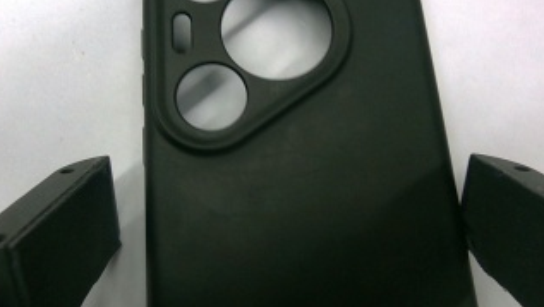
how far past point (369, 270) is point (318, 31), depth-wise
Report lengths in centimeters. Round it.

3 cm

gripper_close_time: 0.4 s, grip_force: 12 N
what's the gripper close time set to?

The gripper close time is set to 0.4 s.

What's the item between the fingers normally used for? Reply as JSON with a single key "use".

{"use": "protecting a phone from scratches and drops"}

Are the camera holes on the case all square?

No, the big ones are round.

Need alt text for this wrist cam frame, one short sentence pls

A dark phone case with camera cutouts lies on a pale surface between two gripper fingers.

